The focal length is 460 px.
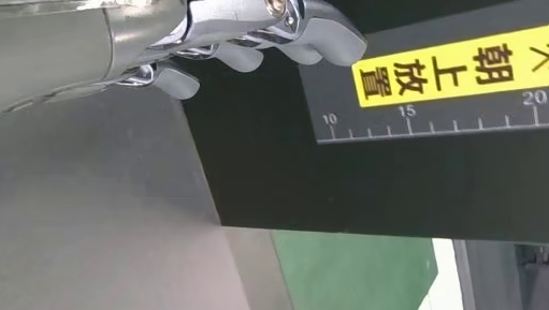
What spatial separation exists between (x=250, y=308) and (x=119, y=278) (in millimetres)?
122

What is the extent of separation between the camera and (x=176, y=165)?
11.12 inches

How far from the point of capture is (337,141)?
23.3cm

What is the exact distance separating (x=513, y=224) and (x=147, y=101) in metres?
0.197

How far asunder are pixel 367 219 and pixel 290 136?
5.9cm

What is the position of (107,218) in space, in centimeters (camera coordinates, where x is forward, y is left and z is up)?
(23.9, 8.8, -3.3)

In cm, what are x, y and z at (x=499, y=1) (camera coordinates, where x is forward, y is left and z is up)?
(17.2, -8.1, 5.5)

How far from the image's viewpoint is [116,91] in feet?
0.819

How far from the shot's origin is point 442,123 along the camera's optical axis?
200 mm

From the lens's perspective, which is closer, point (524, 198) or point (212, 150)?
point (524, 198)

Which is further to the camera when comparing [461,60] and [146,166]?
[146,166]

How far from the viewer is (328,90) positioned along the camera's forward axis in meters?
0.225

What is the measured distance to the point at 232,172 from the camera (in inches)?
11.20

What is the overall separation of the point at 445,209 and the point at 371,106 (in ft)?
0.189

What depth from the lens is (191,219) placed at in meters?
0.292

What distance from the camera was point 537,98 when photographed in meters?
0.176

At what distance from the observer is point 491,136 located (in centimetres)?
19.1

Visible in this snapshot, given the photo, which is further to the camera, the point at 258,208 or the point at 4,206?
the point at 258,208

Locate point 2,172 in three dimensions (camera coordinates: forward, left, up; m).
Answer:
(0.196, 0.119, -0.008)

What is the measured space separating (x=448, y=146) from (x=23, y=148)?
0.619ft

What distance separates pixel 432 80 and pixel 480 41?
0.024 m
